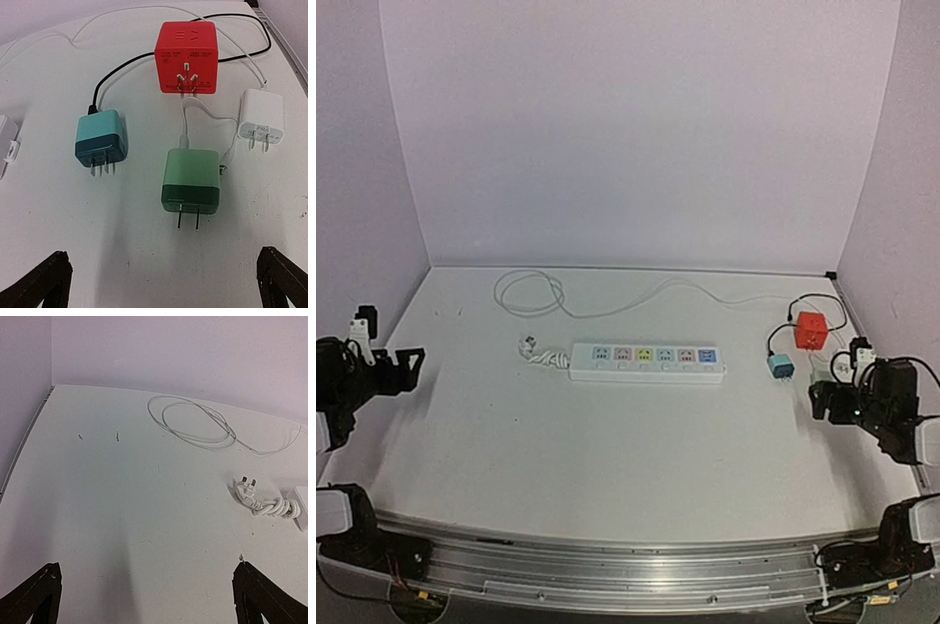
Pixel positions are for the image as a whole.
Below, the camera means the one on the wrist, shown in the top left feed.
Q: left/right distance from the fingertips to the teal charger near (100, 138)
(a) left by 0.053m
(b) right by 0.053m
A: a
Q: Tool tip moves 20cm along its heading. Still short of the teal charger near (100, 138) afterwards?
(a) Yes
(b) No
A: b
